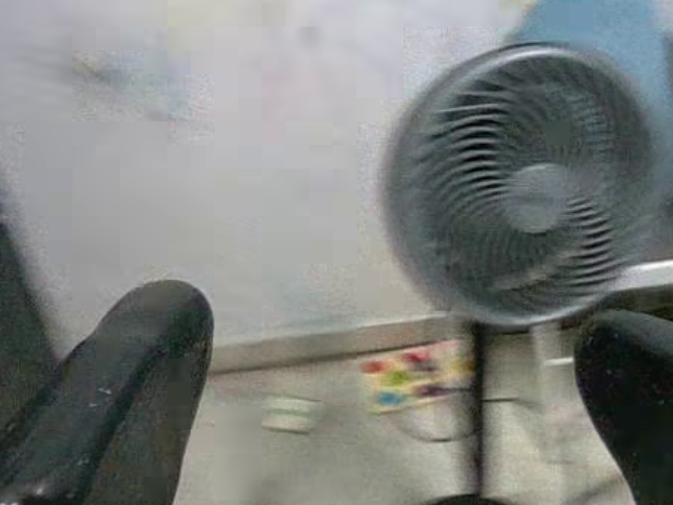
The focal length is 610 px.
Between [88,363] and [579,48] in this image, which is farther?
[579,48]

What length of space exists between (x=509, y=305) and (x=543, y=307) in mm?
35

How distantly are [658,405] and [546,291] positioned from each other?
0.529m

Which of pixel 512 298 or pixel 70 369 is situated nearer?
pixel 70 369

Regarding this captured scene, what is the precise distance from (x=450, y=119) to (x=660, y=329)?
465mm

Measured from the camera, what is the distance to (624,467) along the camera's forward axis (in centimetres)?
8.6

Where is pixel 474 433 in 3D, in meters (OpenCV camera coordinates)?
(0.179, 0.235, 0.765)

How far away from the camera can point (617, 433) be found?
0.088m

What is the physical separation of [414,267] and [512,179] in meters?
0.119

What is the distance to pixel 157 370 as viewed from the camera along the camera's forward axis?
7.6 centimetres

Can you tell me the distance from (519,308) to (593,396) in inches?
19.72

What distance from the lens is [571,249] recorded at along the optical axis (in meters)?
0.574

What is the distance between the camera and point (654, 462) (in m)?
0.078

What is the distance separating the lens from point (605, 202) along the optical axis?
56.8cm

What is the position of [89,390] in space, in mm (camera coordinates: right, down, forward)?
(-27, 15, 66)

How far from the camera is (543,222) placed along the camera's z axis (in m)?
0.550

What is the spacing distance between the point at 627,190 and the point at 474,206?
0.152m

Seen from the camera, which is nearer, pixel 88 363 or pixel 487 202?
pixel 88 363

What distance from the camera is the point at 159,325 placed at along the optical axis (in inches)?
3.21

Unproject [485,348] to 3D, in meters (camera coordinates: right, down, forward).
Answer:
(0.182, 0.117, 0.723)

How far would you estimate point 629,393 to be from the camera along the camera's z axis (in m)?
0.085
